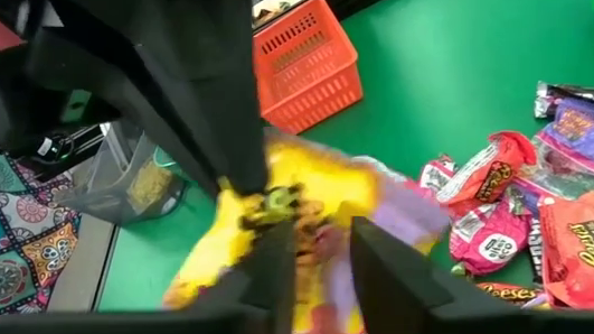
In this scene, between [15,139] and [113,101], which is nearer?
[113,101]

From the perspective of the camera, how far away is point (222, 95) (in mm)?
108

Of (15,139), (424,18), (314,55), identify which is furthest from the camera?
(314,55)

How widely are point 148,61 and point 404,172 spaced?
24.6 cm

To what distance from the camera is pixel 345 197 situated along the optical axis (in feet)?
0.37

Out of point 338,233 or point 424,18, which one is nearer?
point 338,233

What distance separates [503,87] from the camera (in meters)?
0.31

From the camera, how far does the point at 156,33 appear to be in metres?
0.10

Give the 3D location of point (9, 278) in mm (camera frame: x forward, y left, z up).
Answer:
(1883, 1561, -603)

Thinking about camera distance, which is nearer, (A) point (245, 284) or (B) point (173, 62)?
(A) point (245, 284)

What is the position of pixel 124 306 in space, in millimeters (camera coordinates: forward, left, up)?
(385, 189, -152)

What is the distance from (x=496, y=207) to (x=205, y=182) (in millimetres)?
204

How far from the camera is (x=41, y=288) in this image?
199.3 centimetres

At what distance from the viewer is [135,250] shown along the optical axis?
1.414 feet

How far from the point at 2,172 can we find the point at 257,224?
8.750 feet

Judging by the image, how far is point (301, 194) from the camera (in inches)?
4.39

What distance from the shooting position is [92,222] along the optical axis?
87.67 inches

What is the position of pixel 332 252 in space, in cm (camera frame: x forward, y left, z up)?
(11.1, -1.1, -2.6)

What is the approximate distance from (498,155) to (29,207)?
102.74 inches

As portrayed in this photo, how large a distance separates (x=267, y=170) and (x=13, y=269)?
2452 mm

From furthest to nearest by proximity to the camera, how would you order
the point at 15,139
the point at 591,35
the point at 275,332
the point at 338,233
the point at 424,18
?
1. the point at 424,18
2. the point at 591,35
3. the point at 15,139
4. the point at 338,233
5. the point at 275,332

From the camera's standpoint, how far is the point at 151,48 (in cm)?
10.2

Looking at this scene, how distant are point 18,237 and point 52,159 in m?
1.81
